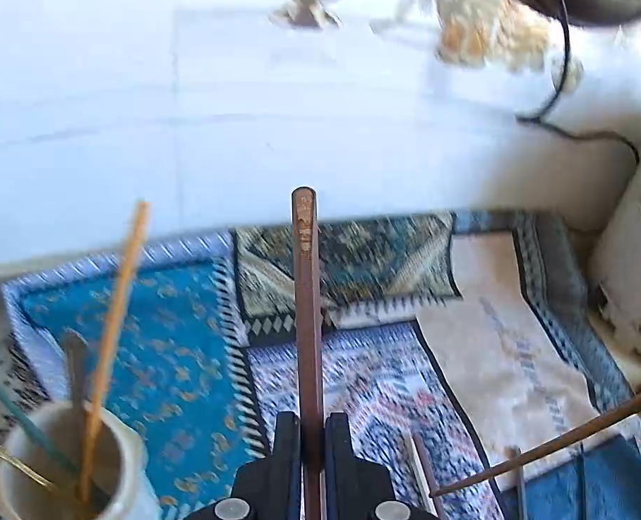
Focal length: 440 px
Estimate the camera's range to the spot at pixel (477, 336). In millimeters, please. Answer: 429 mm.
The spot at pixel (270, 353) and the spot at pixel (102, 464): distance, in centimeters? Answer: 19.4 cm.
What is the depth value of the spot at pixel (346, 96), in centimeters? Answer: 36.1 cm.
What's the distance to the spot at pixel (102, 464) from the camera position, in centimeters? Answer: 20.9 cm.
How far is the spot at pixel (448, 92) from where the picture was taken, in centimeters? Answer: 38.0 cm.
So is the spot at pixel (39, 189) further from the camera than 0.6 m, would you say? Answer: Nope.
